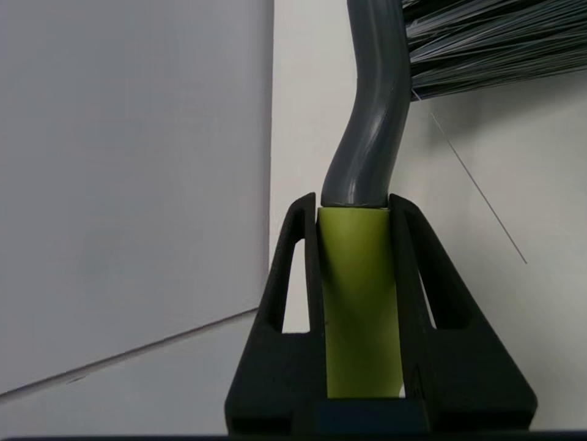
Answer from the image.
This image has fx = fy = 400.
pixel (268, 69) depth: 246 mm
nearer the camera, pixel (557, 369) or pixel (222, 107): pixel (557, 369)
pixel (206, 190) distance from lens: 228 mm
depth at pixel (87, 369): 196 mm
